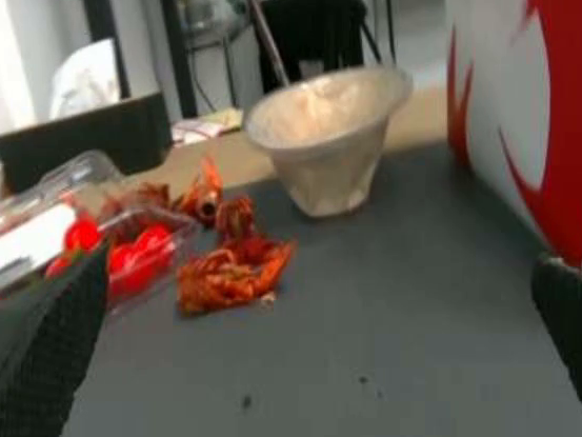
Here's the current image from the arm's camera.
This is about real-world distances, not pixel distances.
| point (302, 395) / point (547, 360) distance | 12cm |
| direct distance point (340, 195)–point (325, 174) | 3cm |
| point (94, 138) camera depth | 72cm |
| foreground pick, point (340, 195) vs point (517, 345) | point (517, 345) |
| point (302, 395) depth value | 27cm |
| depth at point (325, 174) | 43cm |
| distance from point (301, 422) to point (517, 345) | 12cm |
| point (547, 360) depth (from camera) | 25cm |
